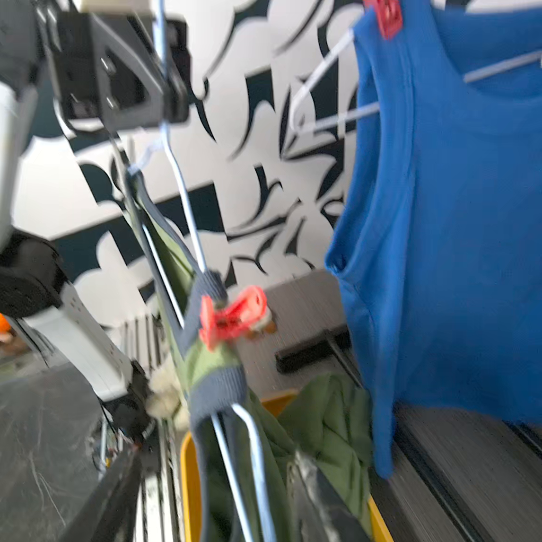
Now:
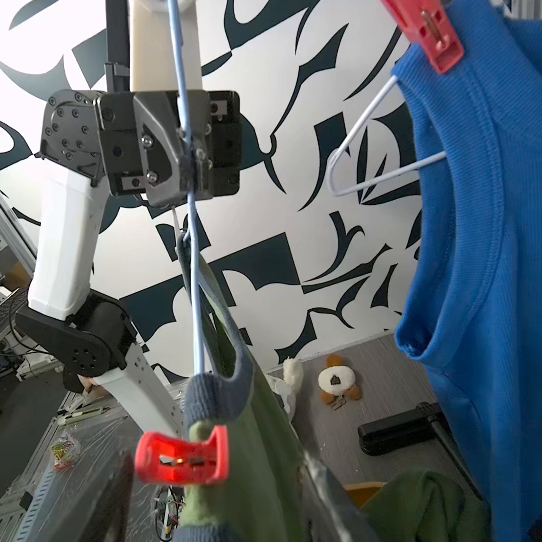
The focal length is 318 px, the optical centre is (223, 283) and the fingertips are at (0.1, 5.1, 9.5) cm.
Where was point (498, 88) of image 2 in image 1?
[419, 57]
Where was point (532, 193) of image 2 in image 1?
[428, 145]
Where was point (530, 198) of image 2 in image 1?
[427, 149]
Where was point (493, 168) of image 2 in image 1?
[408, 122]
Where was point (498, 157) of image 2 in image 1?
[412, 114]
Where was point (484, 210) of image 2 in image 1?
[398, 156]
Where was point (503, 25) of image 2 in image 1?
[428, 4]
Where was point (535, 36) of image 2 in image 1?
[445, 19]
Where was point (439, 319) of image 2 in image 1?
[358, 244]
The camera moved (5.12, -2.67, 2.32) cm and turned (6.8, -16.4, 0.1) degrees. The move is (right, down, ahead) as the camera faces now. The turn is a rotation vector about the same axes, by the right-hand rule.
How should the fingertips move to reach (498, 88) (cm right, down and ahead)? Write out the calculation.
Same point in image 1: (419, 57)
Lens distortion: small
With the camera's turn undone = (419, 57) rotated by (-6.8, 16.4, -0.1) degrees = (549, 61)
Disparity in x = 549 - 498 = 51 px
Pixels from centre = 549 - 223 = 326 px
Depth = (focal length * move right - pixels from centre * move ahead) / disparity = (318 * 5.12 - 326 * 2.32) / 51 = (1628.16 - 756.32) / 51 = 871.84 / 51 = 17.1 cm
Right of the camera ~ 14.8 cm
Down from the camera ~ -9.8 cm
Offset = (right, down, depth) - fingertips = (14.8, -9.8, 17.1) - (0.1, 5.1, 9.5) = (14.7, -14.9, 7.6) cm
If I closed now, would that point be between the fingertips? no
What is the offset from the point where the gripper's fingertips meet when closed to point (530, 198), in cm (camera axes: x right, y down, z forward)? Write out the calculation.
Same point in image 1: (427, 149)
Lens distortion: small, but non-square pixels can throw off triangulation
Depth by eye ~ 18.5 cm
Right of the camera ~ 17.9 cm
Down from the camera ~ -4.6 cm
Offset = (right, down, depth) - fingertips = (17.9, -4.6, 18.5) - (0.1, 5.1, 9.5) = (17.8, -9.7, 9.0) cm
If I closed now, would that point be between the fingertips? no
